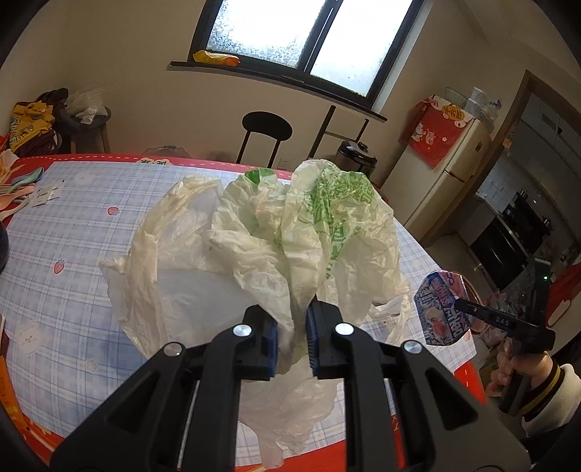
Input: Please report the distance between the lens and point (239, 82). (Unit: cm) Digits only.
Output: 100.3
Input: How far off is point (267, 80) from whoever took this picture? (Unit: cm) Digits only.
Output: 104.8
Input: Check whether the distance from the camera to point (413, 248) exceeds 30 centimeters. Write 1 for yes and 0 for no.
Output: 1
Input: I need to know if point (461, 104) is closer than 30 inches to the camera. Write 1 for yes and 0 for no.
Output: 0
